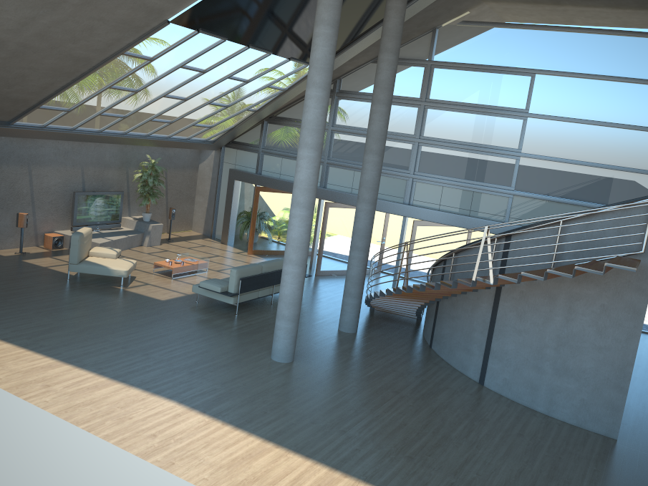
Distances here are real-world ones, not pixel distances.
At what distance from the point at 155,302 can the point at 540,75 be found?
9.64m

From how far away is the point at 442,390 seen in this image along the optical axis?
10085 mm

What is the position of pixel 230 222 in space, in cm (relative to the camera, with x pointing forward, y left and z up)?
(1901, 278, 62)

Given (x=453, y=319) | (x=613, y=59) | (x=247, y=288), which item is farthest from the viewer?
(x=613, y=59)

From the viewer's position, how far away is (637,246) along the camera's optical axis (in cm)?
877

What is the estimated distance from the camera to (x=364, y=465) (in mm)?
7470

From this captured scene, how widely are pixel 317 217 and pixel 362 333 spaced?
543 centimetres

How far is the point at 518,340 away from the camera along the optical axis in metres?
9.96

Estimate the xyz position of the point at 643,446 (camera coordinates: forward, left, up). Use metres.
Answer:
(9.03, -4.55, -2.90)

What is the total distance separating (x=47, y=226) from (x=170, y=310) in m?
5.70

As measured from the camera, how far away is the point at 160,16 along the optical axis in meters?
10.7

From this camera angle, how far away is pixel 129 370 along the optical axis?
9.22 m

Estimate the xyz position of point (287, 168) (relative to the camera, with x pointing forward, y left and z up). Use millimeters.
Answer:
(17771, 1022, 2087)

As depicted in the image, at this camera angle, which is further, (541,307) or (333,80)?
(333,80)

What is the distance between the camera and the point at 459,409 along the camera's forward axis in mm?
9430

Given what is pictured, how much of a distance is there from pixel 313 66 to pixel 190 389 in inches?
199

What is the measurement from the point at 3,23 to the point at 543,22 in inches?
472

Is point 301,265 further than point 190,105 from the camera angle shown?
No

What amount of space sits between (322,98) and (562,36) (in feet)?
23.3

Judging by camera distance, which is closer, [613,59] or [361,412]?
[361,412]

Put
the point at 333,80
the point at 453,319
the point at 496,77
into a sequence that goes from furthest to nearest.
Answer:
1. the point at 333,80
2. the point at 496,77
3. the point at 453,319

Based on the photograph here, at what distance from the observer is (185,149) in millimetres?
19550

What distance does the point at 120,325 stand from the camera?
434 inches
